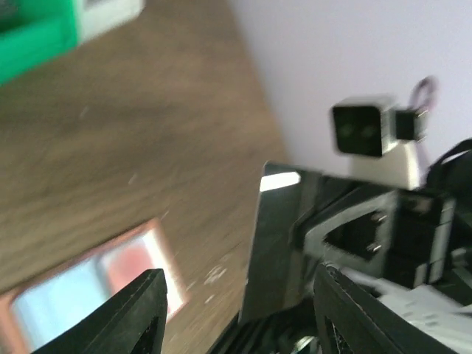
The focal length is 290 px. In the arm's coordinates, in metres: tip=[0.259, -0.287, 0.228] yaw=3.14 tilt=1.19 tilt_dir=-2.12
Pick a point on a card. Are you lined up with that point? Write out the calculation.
Card: pixel (130, 267)
Going straight down, the gripper lands at: (12, 311)
Error right in the picture: about 0.086 m
Error up in the picture: about 0.043 m
Picture right, in the arm's axes = (cos(yaw), sin(yaw)) = (cos(3.14), sin(3.14)) = (-1.000, 0.002)
Picture up, in the arm's axes = (-sin(yaw), cos(yaw)) = (-0.002, -1.000)
Move = error right * picture right + error up * picture up = 0.086 * (-1.000, 0.002) + 0.043 * (-0.002, -1.000) = (-0.086, -0.043) m
Target = tip + move = (0.259, -0.287) + (-0.086, -0.043) = (0.173, -0.330) m
Length of the move = sqrt((-0.086)^2 + (-0.043)^2) = 0.096 m
Lined up (within 0.02 m)? 0.096 >= 0.02, so no
